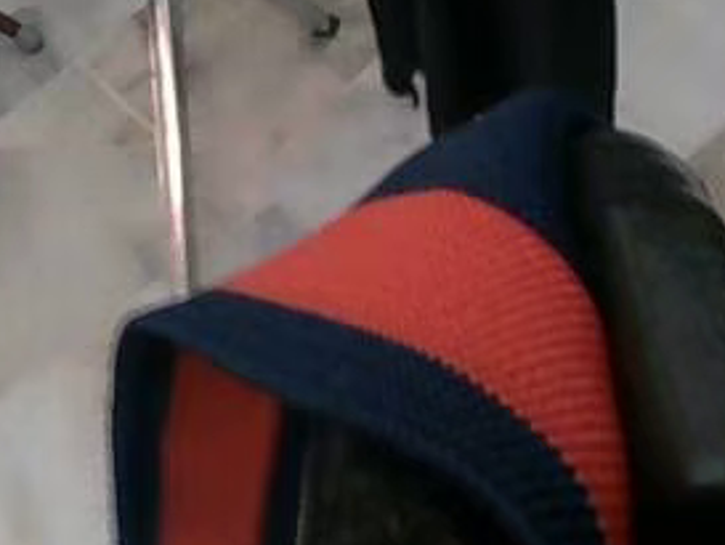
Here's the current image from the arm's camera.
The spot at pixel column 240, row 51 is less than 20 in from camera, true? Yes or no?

No.

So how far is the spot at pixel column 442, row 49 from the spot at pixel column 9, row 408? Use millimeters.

Roughly 496 mm.

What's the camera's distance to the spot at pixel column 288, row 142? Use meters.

Roughly 1.033 m.

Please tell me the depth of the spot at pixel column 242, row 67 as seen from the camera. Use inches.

Roughly 43.7 in.

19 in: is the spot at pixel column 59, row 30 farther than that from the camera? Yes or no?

Yes.

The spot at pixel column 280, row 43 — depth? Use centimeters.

Roughly 112.3 cm.

